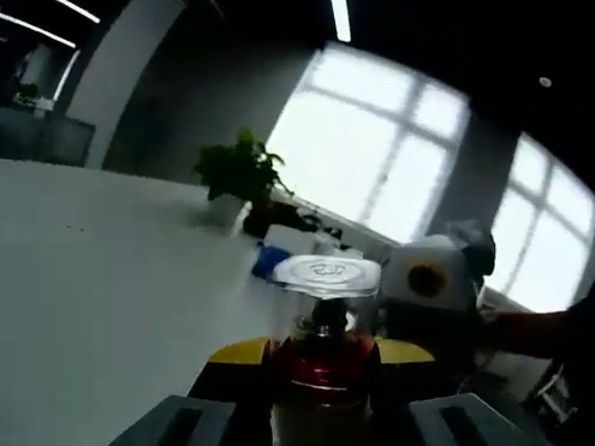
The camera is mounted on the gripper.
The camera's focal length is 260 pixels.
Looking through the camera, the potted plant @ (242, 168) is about 90.9 centimeters away.
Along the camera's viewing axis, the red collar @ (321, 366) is 8.3 centimeters out.
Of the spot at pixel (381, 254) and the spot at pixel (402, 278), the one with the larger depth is the spot at pixel (381, 254).
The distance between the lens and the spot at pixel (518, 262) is 185.8 centimeters.
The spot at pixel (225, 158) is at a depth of 90.9 centimeters.
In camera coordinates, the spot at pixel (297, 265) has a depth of 10.3 centimeters.
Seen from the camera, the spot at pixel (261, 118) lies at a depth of 231.8 centimeters.
